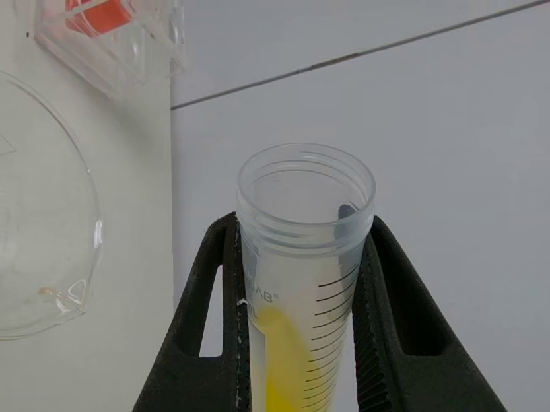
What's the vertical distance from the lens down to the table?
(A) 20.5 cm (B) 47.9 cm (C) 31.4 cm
A
